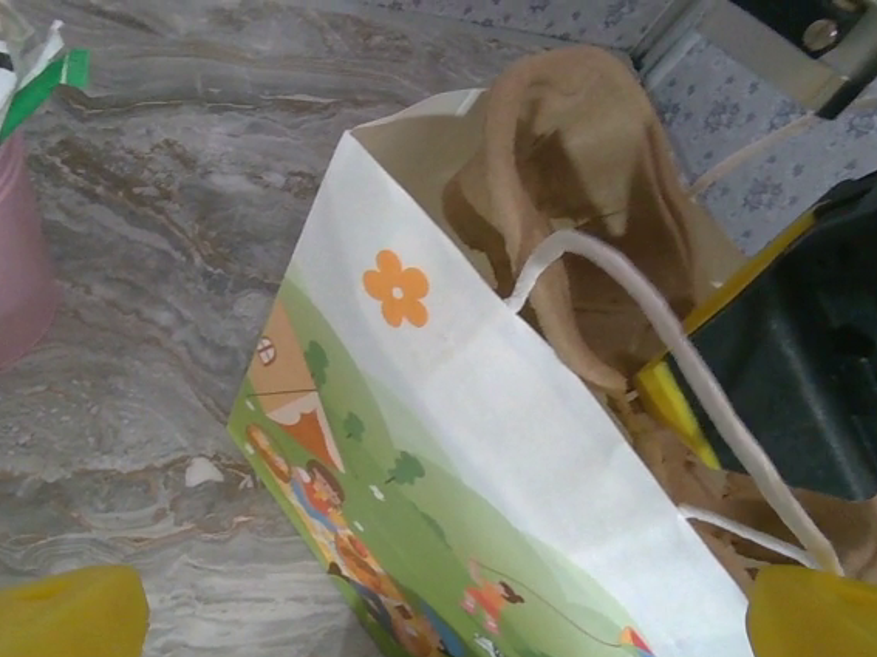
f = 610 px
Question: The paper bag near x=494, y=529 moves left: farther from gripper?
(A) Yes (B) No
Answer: (B)

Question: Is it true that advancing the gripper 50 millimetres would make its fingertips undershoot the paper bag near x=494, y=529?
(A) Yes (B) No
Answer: (A)

